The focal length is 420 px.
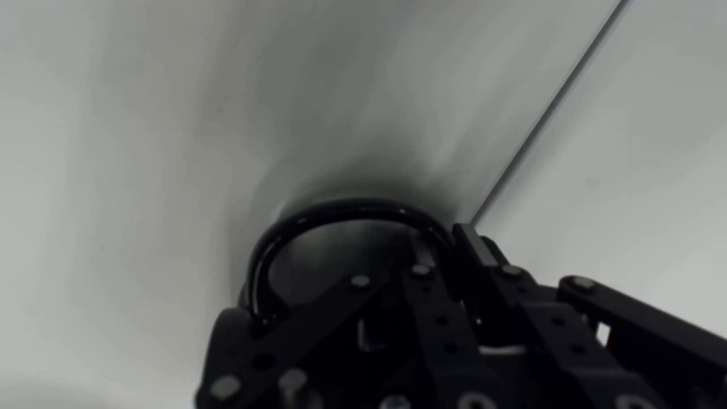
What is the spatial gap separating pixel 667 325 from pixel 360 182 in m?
0.108

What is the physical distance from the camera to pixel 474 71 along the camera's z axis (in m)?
0.156

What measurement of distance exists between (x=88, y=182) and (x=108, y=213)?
0.53 inches

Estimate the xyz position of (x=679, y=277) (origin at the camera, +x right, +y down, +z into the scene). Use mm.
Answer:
(168, 39, 222)

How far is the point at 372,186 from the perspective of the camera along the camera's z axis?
0.562ft

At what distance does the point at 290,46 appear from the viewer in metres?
0.142

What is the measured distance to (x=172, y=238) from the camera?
0.169 meters

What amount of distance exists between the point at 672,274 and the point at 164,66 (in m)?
0.257

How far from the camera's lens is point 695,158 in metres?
0.189

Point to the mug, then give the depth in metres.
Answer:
(352, 211), 0.155 metres

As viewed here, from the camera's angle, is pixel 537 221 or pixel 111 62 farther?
pixel 537 221

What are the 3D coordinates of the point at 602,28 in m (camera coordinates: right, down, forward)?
(0.089, -0.066, 0.155)

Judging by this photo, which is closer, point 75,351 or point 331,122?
point 331,122

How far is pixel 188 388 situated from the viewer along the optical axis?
0.681ft

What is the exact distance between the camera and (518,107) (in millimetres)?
165

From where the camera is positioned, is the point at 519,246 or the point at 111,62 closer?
the point at 111,62

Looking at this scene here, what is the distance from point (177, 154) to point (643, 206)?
8.10 inches

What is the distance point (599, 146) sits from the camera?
17.8 centimetres
